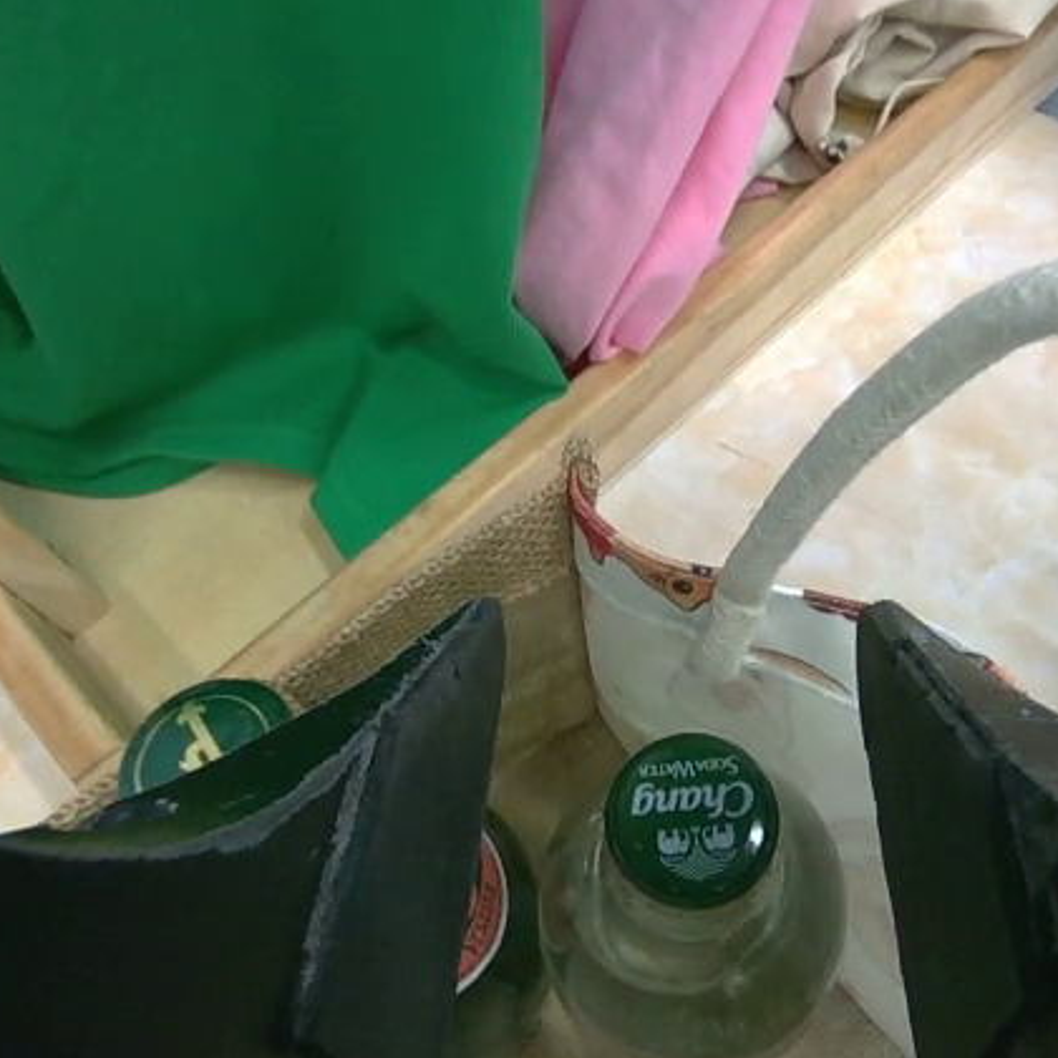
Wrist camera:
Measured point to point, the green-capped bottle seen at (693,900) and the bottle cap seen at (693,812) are 0.5 in apart.
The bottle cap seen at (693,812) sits 5.8 in from the camera.
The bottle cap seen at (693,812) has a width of 1.0 in.
